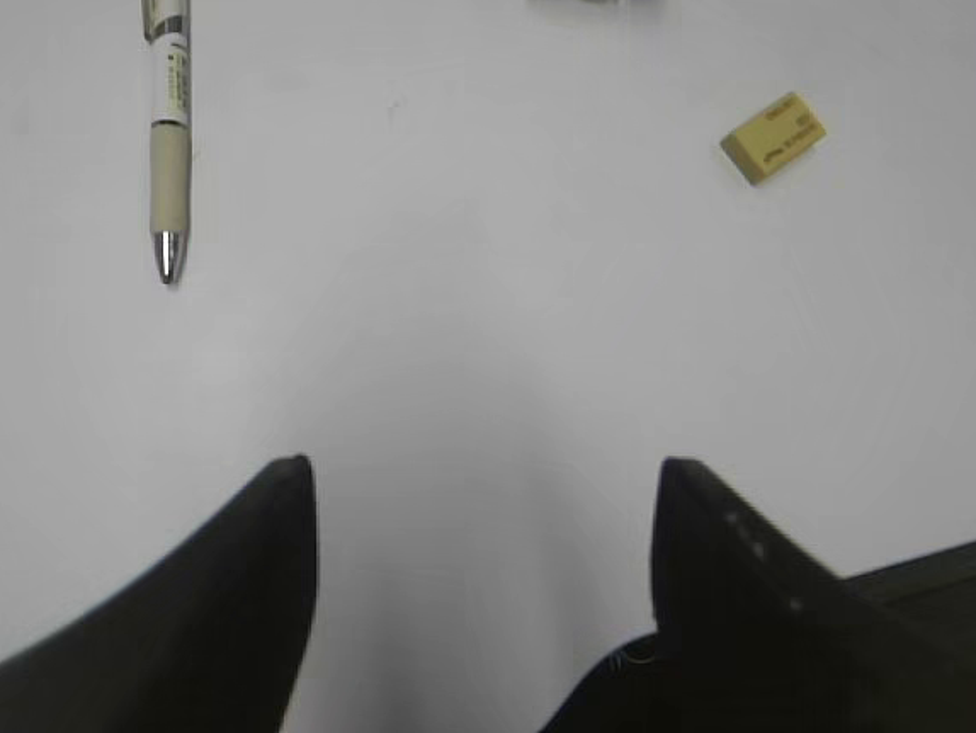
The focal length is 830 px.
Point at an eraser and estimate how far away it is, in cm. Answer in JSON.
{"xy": [771, 138], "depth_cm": 31.3}
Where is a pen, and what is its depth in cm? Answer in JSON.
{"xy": [167, 87], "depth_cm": 28.6}
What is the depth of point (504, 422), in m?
0.284
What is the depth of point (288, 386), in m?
0.276
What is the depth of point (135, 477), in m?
0.262
